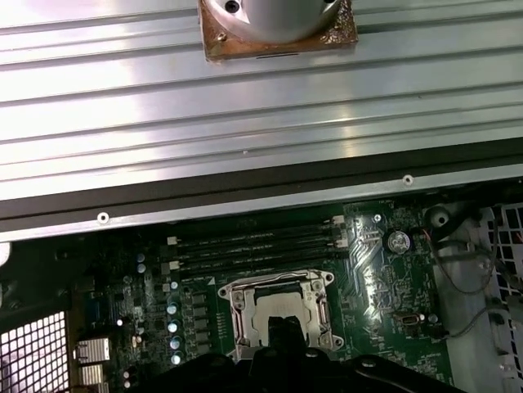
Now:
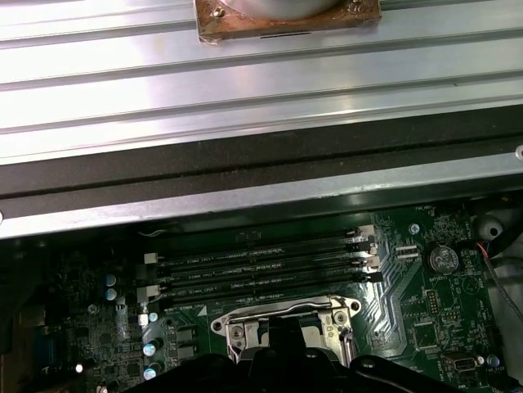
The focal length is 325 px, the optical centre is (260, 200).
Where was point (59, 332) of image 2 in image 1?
[101, 297]
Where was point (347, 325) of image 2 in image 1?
[322, 291]
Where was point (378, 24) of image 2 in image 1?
[355, 46]
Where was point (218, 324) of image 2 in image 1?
[223, 291]
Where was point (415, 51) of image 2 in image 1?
[386, 69]
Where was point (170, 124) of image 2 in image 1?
[180, 132]
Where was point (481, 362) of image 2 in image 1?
[422, 318]
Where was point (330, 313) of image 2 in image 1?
[309, 283]
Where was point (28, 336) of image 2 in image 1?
[81, 299]
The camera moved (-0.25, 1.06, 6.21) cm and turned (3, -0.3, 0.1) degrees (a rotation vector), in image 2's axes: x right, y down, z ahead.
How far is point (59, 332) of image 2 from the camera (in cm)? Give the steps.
In image 1: (101, 297)
Lens distortion: small
With the camera's turn undone = (101, 297) rotated by (-3, 0.3, -0.1) degrees = (101, 316)
Parallax in x = 101 - 59 = 42 px
Pixels from centre = 101 - 260 = -159 px
Depth = (focal length * move right - pixels from centre * move ahead) / parallax = (325 * (-0.25) - (-159) * 6.21) / 42 = (-81.25 - (-987.39)) / 42 = 906.14 / 42 = 21.6 cm
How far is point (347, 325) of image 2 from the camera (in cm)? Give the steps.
In image 1: (322, 291)
Lens distortion: small
With the camera's turn undone = (322, 291) rotated by (-3, 0.3, -0.1) degrees = (325, 310)
Parallax in x = 325 - 347 = -22 px
Pixels from centre = 325 - 260 = 65 px
Depth = (focal length * move right - pixels from centre * move ahead) / parallax = (325 * (-0.25) - 65 * 6.21) / (-22) = (-81.25 - 403.65) / (-22) = -484.9 / (-22) = 22.0 cm
